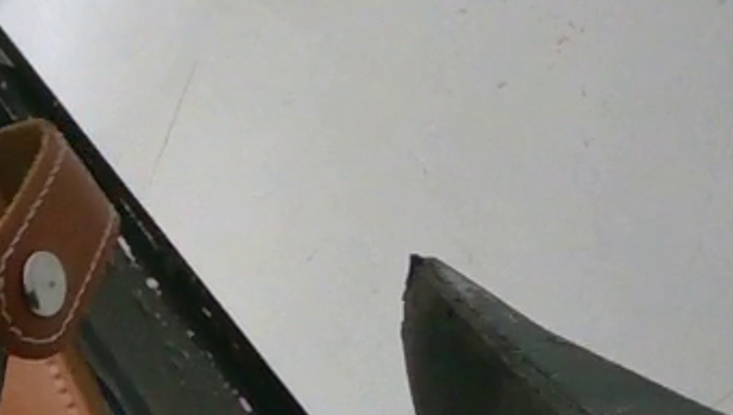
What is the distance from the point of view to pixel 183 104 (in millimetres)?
448

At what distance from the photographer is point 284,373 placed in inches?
16.35

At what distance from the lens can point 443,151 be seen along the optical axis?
0.390 m

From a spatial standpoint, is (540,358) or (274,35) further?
(274,35)

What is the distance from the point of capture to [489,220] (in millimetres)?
380

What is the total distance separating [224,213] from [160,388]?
90 mm

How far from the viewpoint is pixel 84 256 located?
153 mm

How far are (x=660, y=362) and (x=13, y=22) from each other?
1.231ft

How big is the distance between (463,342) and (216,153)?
33.4 cm

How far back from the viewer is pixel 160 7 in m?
0.458

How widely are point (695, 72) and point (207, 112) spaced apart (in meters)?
0.213

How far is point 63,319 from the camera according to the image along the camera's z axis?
0.480 ft

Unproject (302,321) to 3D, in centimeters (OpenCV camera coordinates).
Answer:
(-3.0, 5.0, 41.3)

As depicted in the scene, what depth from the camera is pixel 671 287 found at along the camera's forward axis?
35.1 centimetres

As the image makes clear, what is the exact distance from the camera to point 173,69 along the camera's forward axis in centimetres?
45.2

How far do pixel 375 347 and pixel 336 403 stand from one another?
0.031 m

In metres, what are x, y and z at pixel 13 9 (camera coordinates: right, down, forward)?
(-0.203, -0.114, 0.503)

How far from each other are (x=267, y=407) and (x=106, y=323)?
0.323 ft

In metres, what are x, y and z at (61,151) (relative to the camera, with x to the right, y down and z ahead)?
(-0.051, -0.009, 0.148)
